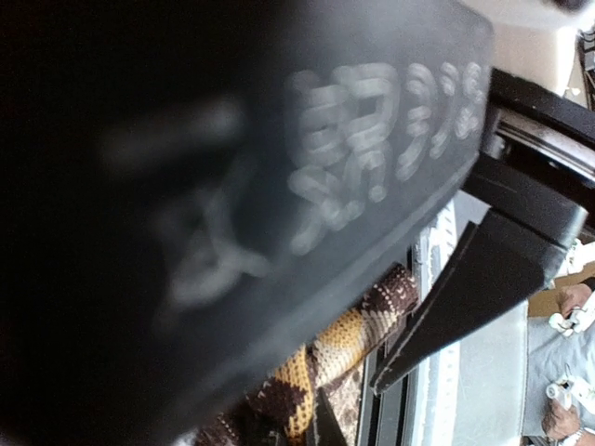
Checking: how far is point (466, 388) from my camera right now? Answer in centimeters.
Approximately 22.1 centimeters.
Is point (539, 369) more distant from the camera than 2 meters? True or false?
False.
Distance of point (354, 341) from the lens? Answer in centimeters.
Somewhere near 8.2 centimeters.
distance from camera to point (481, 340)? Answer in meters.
About 0.257 meters from the camera.
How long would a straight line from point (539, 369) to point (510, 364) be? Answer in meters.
My estimate is 0.500 meters.
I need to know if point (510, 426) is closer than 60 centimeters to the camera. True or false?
True.
